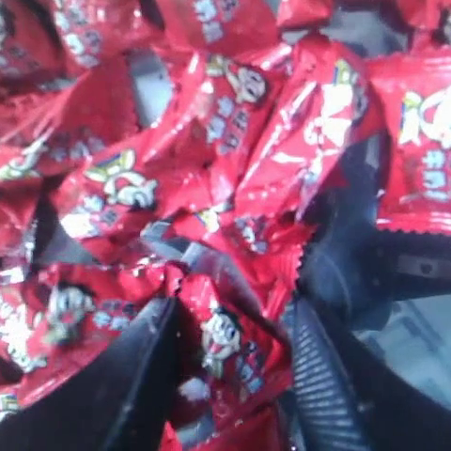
Estimate how far the red candy near [443, 99] sits to the left or right of the gripper tips.
Options: right 0.039m | left 0.039m
=> right 0.039m
